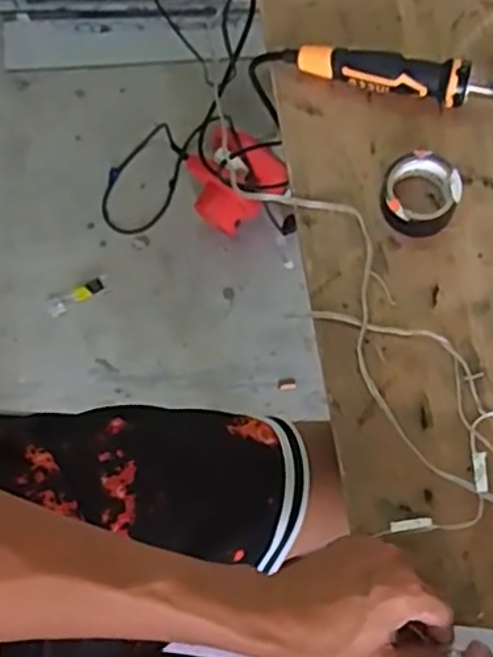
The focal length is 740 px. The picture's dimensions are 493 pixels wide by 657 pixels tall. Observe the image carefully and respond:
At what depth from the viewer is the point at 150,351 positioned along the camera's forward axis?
4.461 ft

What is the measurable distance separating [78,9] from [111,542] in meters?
1.435

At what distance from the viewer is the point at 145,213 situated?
144.5 cm

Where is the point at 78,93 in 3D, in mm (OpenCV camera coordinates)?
(-308, -418, 1556)

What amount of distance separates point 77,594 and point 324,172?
350 mm

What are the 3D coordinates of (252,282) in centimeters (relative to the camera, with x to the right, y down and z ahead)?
(1.5, -6.7, 137.0)

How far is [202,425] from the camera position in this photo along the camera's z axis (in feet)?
1.726

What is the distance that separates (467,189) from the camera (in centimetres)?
55.3

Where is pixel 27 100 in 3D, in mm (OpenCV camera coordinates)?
(-406, -404, 1564)

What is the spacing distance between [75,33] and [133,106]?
199mm

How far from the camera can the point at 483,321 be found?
51.4 cm

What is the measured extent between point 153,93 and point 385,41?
98.9 cm

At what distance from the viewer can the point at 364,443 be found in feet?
1.598

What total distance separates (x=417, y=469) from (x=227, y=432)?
0.447 ft

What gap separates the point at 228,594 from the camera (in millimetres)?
368

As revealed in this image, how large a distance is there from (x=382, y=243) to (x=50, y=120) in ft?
3.783

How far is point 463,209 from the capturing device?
21.48 inches

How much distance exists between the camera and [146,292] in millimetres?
1402
